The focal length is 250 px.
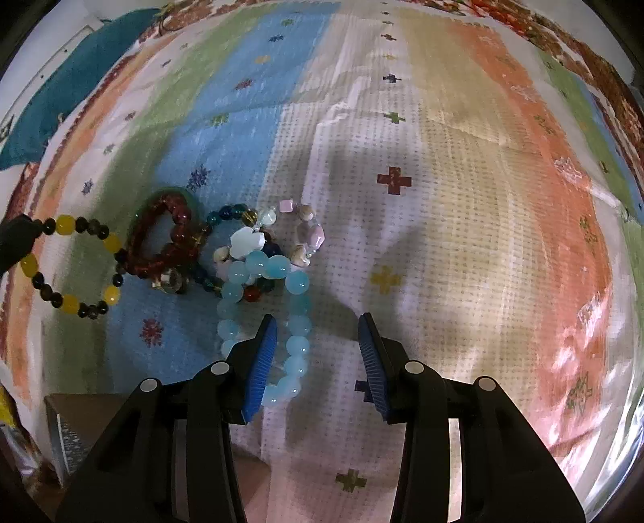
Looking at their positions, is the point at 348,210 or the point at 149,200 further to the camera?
the point at 149,200

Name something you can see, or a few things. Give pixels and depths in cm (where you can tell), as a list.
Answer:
- pale blue bracelet [262, 290]
- striped cloth [463, 161]: 13.9 cm
- yellow-and-black bracelet [69, 266]

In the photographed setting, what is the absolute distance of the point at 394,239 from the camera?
0.13m

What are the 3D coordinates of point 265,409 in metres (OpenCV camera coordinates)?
(-0.030, 0.080, 0.115)

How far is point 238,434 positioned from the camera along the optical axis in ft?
0.37

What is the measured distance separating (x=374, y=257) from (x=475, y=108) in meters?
0.17

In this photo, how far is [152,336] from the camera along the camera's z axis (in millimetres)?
133

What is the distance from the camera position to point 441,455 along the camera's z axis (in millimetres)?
40

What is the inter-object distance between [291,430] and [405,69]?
299 mm

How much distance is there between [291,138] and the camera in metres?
0.16

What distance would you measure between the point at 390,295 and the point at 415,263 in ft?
0.07

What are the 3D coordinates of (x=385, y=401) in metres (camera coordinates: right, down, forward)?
(0.020, 0.043, 0.067)

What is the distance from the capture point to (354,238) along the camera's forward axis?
134 mm

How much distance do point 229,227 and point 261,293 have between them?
0.161ft

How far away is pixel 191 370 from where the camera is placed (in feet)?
0.41

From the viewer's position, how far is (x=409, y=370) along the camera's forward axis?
0.240 ft

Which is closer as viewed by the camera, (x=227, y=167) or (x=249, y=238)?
(x=249, y=238)

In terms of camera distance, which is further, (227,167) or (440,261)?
(227,167)
